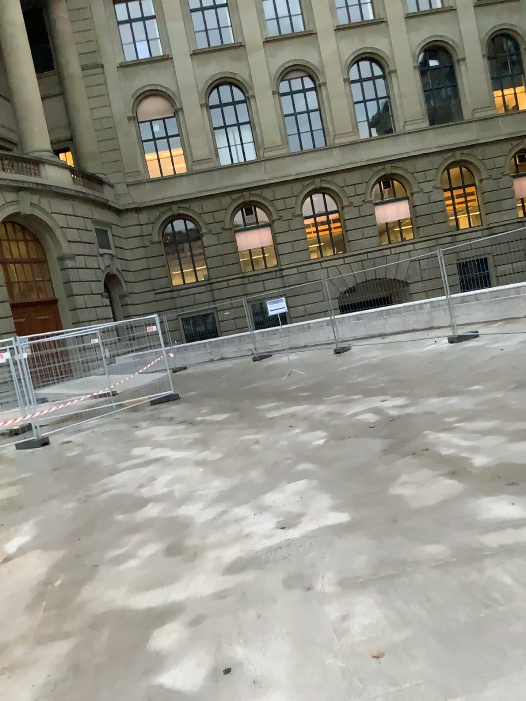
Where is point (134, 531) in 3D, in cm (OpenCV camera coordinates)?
(-96, 143, 440)

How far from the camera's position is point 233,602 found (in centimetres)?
295

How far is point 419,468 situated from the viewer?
14.9 ft

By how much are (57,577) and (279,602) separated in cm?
173

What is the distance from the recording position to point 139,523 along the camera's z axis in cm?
457

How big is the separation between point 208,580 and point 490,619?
60.8 inches

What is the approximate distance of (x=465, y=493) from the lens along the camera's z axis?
3.81 meters

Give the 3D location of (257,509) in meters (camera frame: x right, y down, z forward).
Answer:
(-0.03, 1.25, 4.37)

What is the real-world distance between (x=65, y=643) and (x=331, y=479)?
7.99 ft

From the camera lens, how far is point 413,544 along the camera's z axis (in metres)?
3.20

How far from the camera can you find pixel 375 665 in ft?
7.27

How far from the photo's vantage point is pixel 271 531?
3.86 metres

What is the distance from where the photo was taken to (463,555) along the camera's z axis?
295 cm

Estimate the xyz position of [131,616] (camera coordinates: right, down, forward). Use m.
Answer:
(-0.68, 1.43, 3.05)

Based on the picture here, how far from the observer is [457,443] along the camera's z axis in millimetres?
4969
